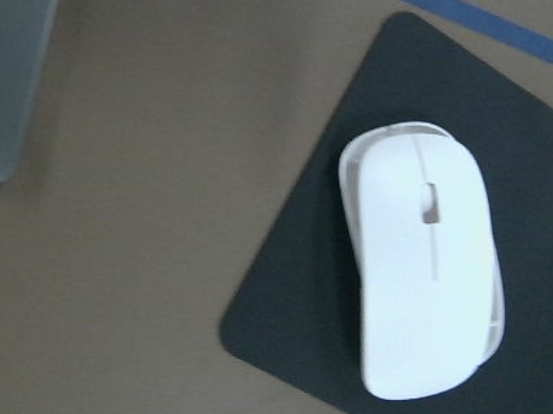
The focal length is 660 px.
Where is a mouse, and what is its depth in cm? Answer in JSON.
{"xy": [415, 199], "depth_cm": 26.5}
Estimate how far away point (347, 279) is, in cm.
27.2
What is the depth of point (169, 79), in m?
0.252
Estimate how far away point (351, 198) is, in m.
0.265
